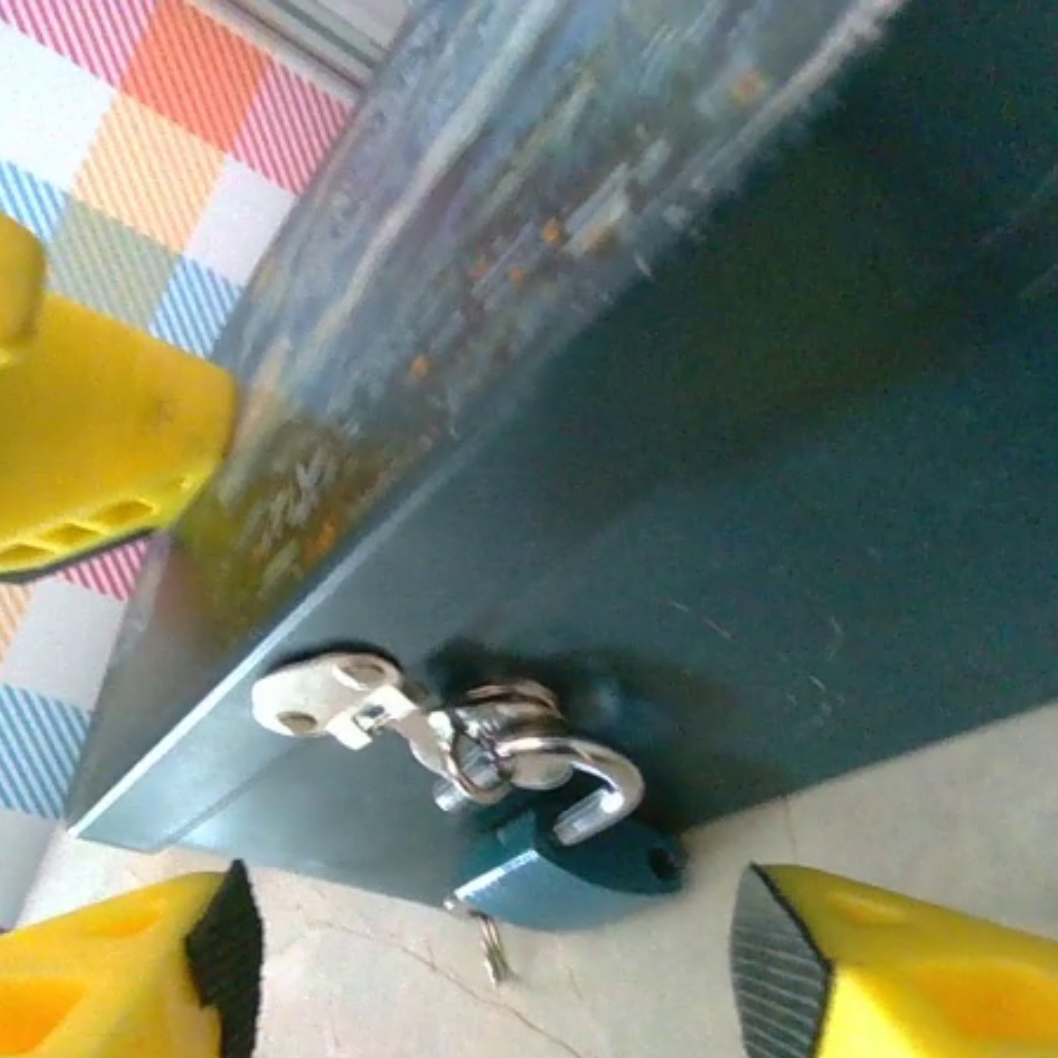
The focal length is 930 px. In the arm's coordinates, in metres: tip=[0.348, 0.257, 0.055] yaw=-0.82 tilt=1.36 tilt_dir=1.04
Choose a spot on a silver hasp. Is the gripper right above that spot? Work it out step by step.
Silver hasp: pixel (335, 693)
Spot straight below the gripper: (798, 1006)
Offset right in the image ≈ -0.006 m
Offset up in the image ≈ 0.025 m
Image right, in the arm's axes = (cos(yaw), sin(yaw)) = (cos(-0.82), sin(-0.82)) = (0.682, -0.731)
Image up, in the arm's axes = (-sin(yaw), cos(yaw)) = (0.731, 0.682)
Move = offset right × image right + offset up × image up = -0.006 × (0.682, -0.731) + 0.025 × (0.731, 0.682) = (0.014, 0.021) m
Target = tip + move = (0.348, 0.257) + (0.014, 0.021) = (0.362, 0.278) m
Distance to move = √(0.014² + 0.021²) = 0.025 m
Lined up (within 0.02 m)? 0.025 ≥ 0.02, so no
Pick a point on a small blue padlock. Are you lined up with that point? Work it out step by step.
Small blue padlock: pixel (564, 875)
Spot straight below the gripper: (798, 1006)
Offset right in the image ≈ -0.016 m
Offset up in the image ≈ 0.018 m
Image right, in the arm's axes = (cos(yaw), sin(yaw)) = (cos(-0.82), sin(-0.82)) = (0.682, -0.731)
Image up, in the arm's axes = (-sin(yaw), cos(yaw)) = (0.731, 0.682)
Move = offset right × image right + offset up × image up = -0.016 × (0.682, -0.731) + 0.018 × (0.731, 0.682) = (0.002, 0.024) m
Target = tip + move = (0.348, 0.257) + (0.002, 0.024) = (0.350, 0.281) m
Distance to move = √(0.002² + 0.024²) = 0.024 m
Lined up (within 0.02 m)? 0.024 ≥ 0.02, so no
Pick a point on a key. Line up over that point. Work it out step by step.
Key: pixel (488, 946)
Spot straight below the gripper: (798, 1006)
Offset right in the image ≈ -0.062 m
Offset up in the image ≈ 0.027 m
Image right, in the arm's axes = (cos(yaw), sin(yaw)) = (cos(-0.82), sin(-0.82)) = (0.682, -0.731)
Image up, in the arm's axes = (-sin(yaw), cos(yaw)) = (0.731, 0.682)
Move = offset right × image right + offset up × image up = -0.062 × (0.682, -0.731) + 0.027 × (0.731, 0.682) = (-0.023, 0.064) m
Target = tip + move = (0.348, 0.257) + (-0.023, 0.064) = (0.325, 0.321) m
Distance to move = √((-0.023)² + 0.064²) = 0.068 m
Lined up before moving (within 0.02 m)? 0.068 ≥ 0.02, so no
